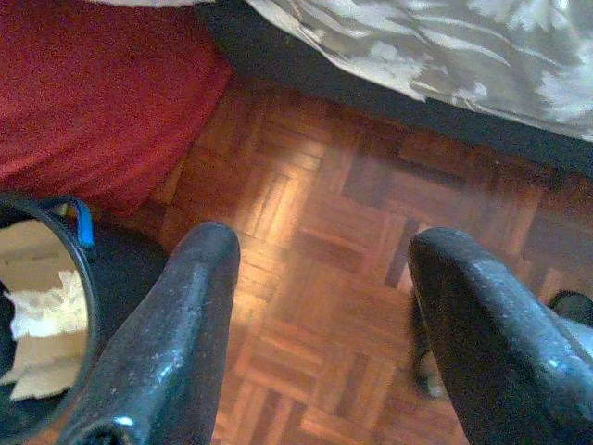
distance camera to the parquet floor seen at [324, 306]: 670 mm
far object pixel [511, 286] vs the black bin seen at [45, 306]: the black bin seen at [45, 306]
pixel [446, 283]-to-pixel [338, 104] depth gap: 601 mm
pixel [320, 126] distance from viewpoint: 686 mm
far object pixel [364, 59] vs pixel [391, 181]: pixel [391, 181]
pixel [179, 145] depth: 696 mm
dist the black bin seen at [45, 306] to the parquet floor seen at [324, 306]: 454 mm
